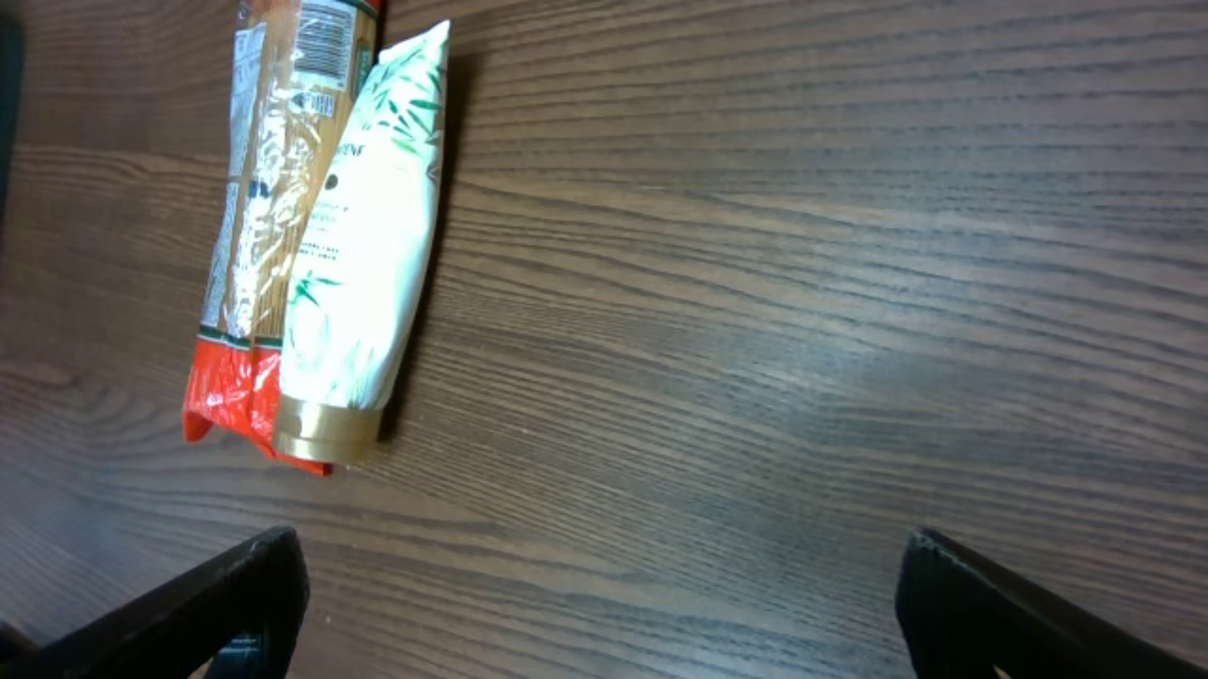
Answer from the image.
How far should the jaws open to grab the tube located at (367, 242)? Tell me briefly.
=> Around 2.2 inches, I'd say.
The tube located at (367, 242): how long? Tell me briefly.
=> Looks like 8.0 inches.
